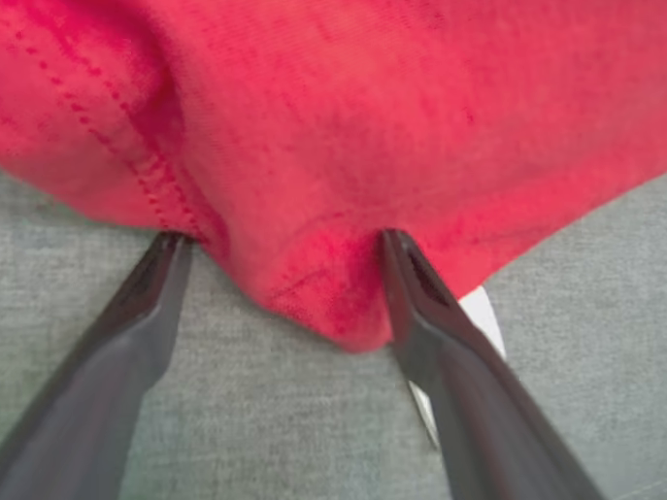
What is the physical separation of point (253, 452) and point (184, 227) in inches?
1.89

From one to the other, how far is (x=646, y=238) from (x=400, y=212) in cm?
10.5

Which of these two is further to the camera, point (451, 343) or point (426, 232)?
point (426, 232)

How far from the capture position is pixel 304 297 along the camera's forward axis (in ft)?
0.33

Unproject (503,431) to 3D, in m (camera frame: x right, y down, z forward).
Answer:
(0.023, 0.024, 0.068)

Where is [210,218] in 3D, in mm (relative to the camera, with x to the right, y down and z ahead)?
(-24, -6, 90)

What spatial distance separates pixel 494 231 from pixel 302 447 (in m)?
0.07

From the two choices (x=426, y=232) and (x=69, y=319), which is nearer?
(x=69, y=319)

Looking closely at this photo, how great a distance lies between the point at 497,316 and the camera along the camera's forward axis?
0.434 feet

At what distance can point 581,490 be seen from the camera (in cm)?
6.2

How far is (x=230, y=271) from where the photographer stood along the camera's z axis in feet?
0.31

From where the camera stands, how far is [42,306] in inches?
3.05

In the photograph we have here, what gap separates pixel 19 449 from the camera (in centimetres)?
5.6

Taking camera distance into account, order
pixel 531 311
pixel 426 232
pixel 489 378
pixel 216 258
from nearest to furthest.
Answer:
pixel 489 378
pixel 216 258
pixel 426 232
pixel 531 311

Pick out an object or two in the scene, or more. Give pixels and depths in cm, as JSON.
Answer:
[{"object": "hem", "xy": [319, 311], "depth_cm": 10.2}]

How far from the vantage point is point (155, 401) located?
0.09 metres

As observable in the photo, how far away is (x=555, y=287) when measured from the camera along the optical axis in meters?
0.14

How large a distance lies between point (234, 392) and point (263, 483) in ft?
0.07
